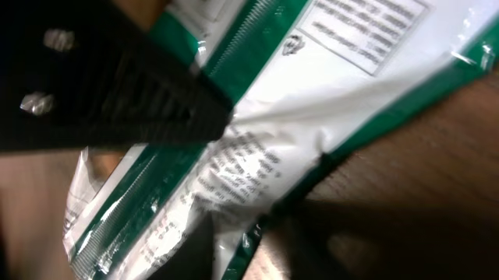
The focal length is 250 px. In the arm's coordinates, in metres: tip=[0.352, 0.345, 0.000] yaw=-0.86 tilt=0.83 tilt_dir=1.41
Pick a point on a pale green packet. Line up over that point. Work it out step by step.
Pale green packet: pixel (357, 61)
Spot straight below the gripper: (261, 227)
Offset right in the image: about 0.042 m
Offset up in the image: about 0.059 m
Image right, in the arm's axes = (cos(yaw), sin(yaw)) = (cos(-0.86), sin(-0.86)) = (0.652, -0.758)
Image up, in the arm's axes = (-sin(yaw), cos(yaw)) = (0.758, 0.652)
Move = offset right * image right + offset up * image up = 0.042 * (0.652, -0.758) + 0.059 * (0.758, 0.652) = (0.072, 0.007) m
Target = tip + move = (0.352, 0.345) + (0.072, 0.007) = (0.424, 0.352) m
Distance to move = sqrt(0.072^2 + 0.007^2) = 0.072 m
Lined up before moving (within 0.02 m)? 0.072 >= 0.02, so no
